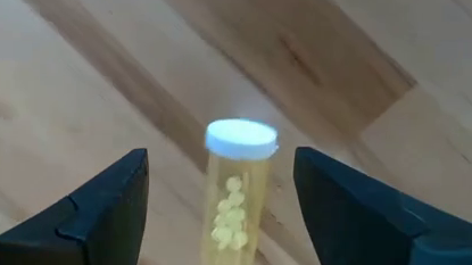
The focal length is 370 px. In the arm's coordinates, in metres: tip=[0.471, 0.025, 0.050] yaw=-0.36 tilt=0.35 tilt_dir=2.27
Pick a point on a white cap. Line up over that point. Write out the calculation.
White cap: pixel (241, 135)
Where the gripper would land: (250, 126)
Gap right in the image: about -0.003 m
Gap up in the image: about -0.003 m
Image right, in the arm's axes = (cos(yaw), sin(yaw)) = (cos(-0.36), sin(-0.36)) = (0.936, -0.352)
Image up, in the arm's axes = (-sin(yaw), cos(yaw)) = (0.352, 0.936)
Move = gap right * image right + gap up * image up = -0.003 * (0.936, -0.352) + (-0.003) * (0.352, 0.936) = (-0.004, -0.002) m
New position = tip + move = (0.471, 0.025) + (-0.004, -0.002) = (0.467, 0.023) m
Length of the move = sqrt((-0.004)^2 + (-0.002)^2) = 0.004 m
Already lined up (within 0.02 m)? 0.004 < 0.02, so yes
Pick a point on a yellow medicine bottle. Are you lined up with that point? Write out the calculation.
Yellow medicine bottle: pixel (231, 213)
Where the gripper would land: (250, 126)
Gap right in the image: about -0.007 m
Gap up in the image: about -0.040 m
Image right, in the arm's axes = (cos(yaw), sin(yaw)) = (cos(-0.36), sin(-0.36)) = (0.936, -0.352)
Image up, in the arm's axes = (-sin(yaw), cos(yaw)) = (0.352, 0.936)
Move = gap right * image right + gap up * image up = -0.007 * (0.936, -0.352) + (-0.040) * (0.352, 0.936) = (-0.021, -0.035) m
New position = tip + move = (0.471, 0.025) + (-0.021, -0.035) = (0.450, -0.010) m
Length of the move = sqrt((-0.021)^2 + (-0.035)^2) = 0.041 m
Lined up (within 0.02 m)? 0.041 >= 0.02, so no
